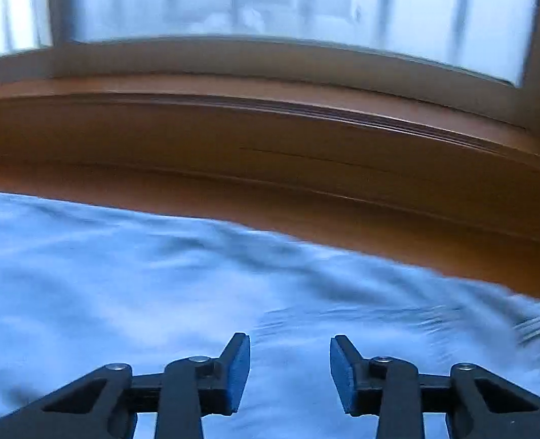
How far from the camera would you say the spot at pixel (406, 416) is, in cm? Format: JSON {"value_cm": 6.6}
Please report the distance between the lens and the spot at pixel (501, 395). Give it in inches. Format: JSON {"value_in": 2.8}
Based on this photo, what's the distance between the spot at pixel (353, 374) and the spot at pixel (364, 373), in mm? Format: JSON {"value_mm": 3}
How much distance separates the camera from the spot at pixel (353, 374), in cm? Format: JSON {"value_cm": 9.0}
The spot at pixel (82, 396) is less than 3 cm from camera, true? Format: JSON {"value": false}
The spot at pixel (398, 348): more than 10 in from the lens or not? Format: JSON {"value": false}
